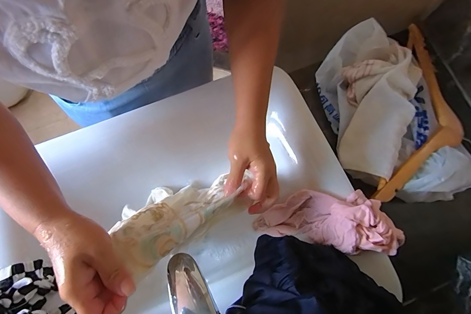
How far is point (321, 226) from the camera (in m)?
0.367
